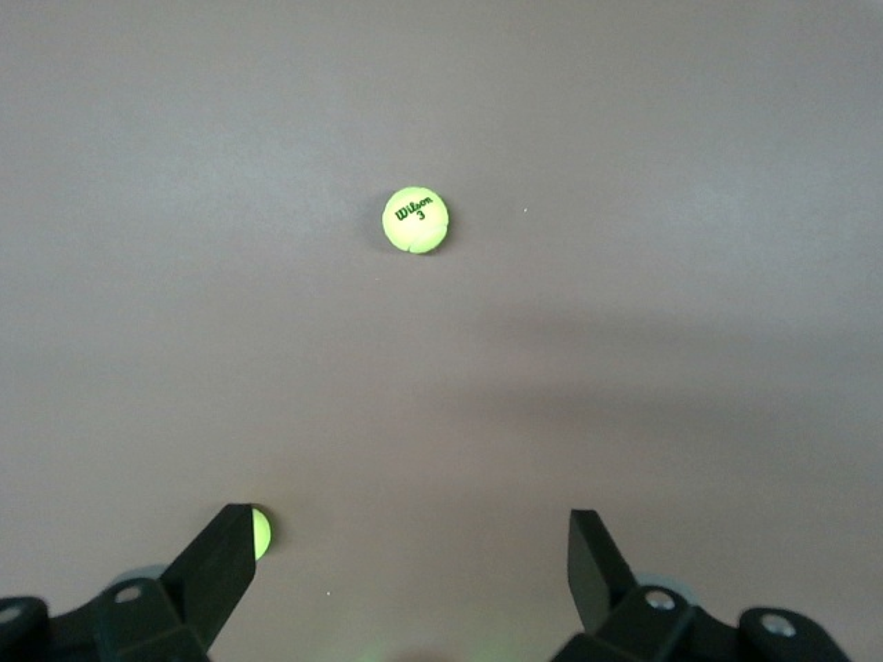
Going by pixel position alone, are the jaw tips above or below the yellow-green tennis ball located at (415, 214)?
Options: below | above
below
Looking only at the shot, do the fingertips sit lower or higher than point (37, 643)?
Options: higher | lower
higher
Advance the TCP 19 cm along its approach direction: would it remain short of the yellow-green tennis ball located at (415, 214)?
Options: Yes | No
Yes
